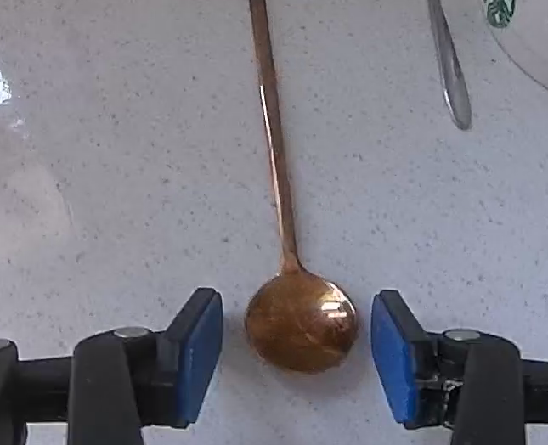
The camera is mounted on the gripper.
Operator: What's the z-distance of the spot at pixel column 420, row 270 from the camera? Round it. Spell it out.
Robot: Nineteen centimetres.
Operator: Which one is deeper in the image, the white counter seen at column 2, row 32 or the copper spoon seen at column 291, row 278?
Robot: The white counter.
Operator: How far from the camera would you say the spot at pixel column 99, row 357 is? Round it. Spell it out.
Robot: Ten centimetres.
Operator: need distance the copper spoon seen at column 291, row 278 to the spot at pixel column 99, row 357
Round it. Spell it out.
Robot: Nine centimetres.
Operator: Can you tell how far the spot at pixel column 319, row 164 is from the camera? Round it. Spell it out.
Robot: Twenty centimetres.
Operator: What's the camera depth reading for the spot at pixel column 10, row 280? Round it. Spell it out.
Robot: Eighteen centimetres.
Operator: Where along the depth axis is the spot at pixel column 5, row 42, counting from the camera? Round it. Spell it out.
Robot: Twenty-two centimetres.
